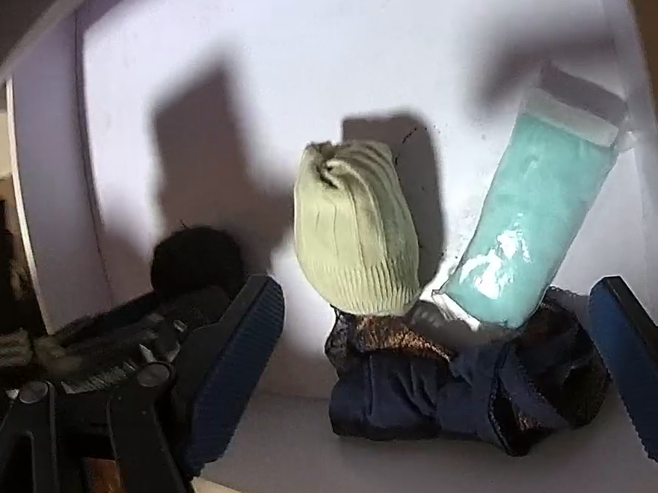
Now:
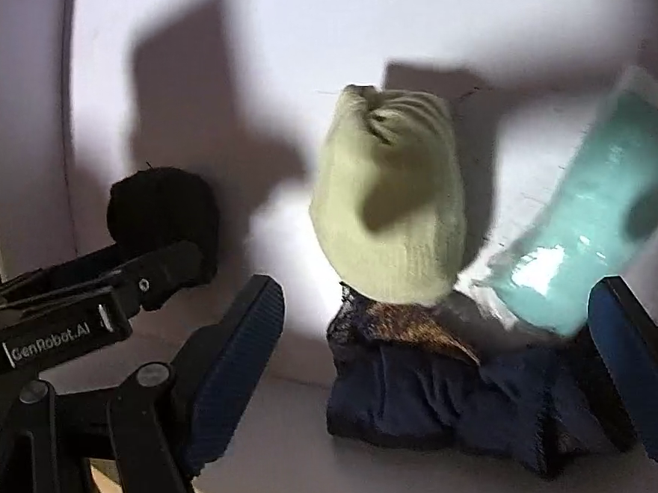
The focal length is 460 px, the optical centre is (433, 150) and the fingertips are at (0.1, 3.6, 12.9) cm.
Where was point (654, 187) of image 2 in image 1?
[563, 191]
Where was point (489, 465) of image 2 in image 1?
[468, 448]
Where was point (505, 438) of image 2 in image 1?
[471, 421]
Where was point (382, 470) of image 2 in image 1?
[381, 460]
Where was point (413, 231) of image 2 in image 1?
[367, 253]
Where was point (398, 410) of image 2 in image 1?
[384, 406]
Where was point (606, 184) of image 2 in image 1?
[520, 194]
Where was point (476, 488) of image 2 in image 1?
[454, 467]
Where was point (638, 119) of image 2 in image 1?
[542, 136]
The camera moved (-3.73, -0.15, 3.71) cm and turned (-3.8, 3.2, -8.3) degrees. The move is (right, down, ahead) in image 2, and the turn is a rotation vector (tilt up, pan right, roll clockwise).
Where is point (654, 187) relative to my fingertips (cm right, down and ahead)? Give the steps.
Same point in image 1: (563, 191)
Lens distortion: too large to triangulate
Estimated depth ≈ 14.8 cm
Right of the camera ≈ 7.8 cm
Down from the camera ≈ 1.3 cm
Offset = (right, down, depth) − fingertips = (7.8, 1.3, 14.8) − (0.1, 3.6, 12.9) = (7.7, -2.3, 1.9) cm
Is that point where the fingertips would close? no
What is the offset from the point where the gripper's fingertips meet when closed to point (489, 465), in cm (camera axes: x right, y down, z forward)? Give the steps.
Same point in image 1: (468, 448)
Lens distortion: too large to triangulate
Estimated depth ≈ 15.7 cm
Right of the camera ≈ 2.3 cm
Down from the camera ≈ 13.1 cm
Offset = (right, down, depth) − fingertips = (2.3, 13.1, 15.7) − (0.1, 3.6, 12.9) = (2.2, 9.5, 2.8) cm
Is that point where the fingertips would close? no
